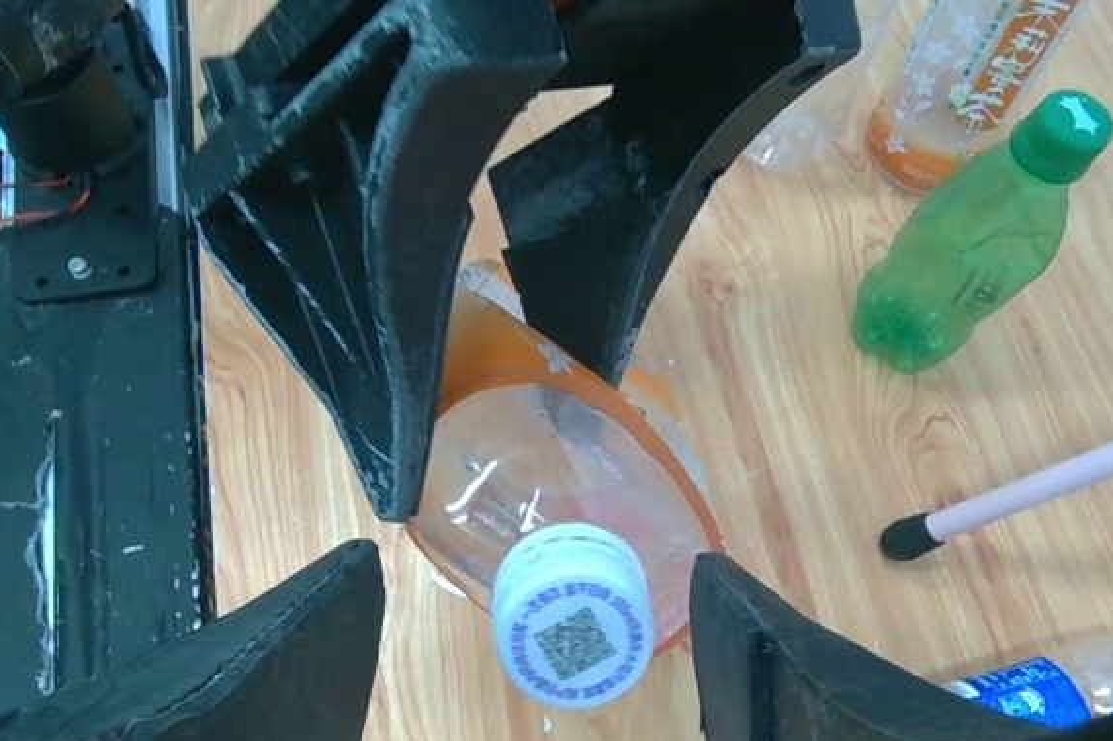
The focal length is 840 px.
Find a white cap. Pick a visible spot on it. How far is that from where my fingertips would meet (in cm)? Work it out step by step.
Where the fingertips would meet: at (533, 566), depth ≈ 14.9 cm
White cap: at (572, 610), depth ≈ 14.5 cm
Forward = object depth - fingertip depth = 14.5 - 14.9 = -0.4 cm
Right of the fingertips ≈ 0.7 cm
Down from the fingertips ≈ 0.7 cm
Straight-line distance = √(forward² + right² + down²) = √((-0.4)² + 0.7² + 0.7²) = 1.1 cm
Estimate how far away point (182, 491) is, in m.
0.396
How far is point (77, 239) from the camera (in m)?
0.435
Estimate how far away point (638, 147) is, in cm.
18.1
